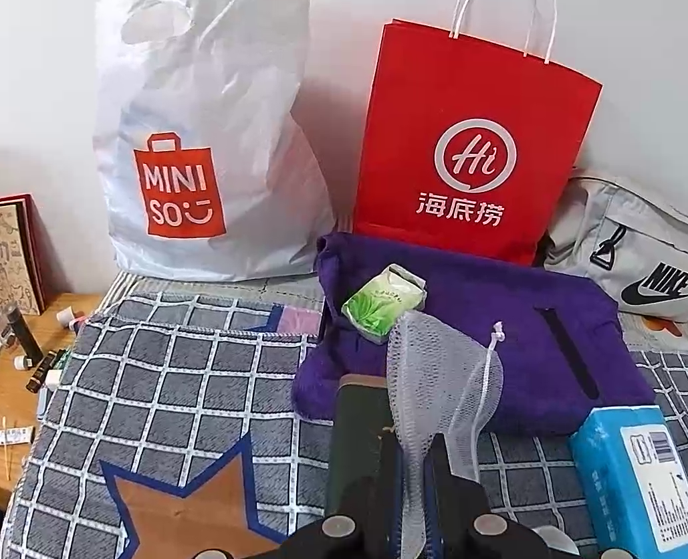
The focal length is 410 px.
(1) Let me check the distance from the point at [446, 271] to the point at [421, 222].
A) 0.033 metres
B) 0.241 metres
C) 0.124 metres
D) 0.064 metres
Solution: D) 0.064 metres
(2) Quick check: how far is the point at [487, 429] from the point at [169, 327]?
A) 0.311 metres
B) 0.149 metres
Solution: A) 0.311 metres
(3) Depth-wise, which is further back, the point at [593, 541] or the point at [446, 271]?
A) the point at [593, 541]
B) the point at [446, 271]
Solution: B) the point at [446, 271]
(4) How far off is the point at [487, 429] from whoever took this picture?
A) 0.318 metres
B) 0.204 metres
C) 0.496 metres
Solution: A) 0.318 metres
